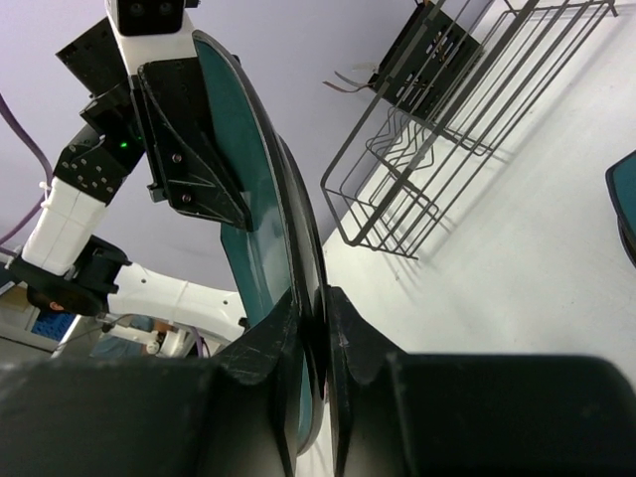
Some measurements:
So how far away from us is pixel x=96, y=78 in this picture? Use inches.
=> 11.7 in
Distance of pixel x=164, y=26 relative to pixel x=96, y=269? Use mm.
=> 390 mm
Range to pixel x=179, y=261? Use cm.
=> 85.8 cm
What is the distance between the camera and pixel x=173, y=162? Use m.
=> 0.265 m
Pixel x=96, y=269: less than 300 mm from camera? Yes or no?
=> No
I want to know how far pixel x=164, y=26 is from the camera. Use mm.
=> 254 mm
